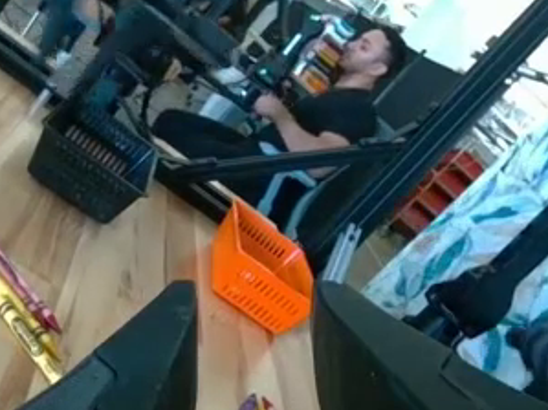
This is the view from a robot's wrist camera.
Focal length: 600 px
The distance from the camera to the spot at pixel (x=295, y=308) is 62 centimeters.
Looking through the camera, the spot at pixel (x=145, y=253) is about 56 centimeters away.
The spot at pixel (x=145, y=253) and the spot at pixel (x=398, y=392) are 51 centimeters apart.
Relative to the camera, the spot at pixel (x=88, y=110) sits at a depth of 64 centimeters.
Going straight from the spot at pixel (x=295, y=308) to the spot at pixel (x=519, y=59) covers 41 centimeters.
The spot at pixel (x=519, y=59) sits 74 centimeters from the camera.
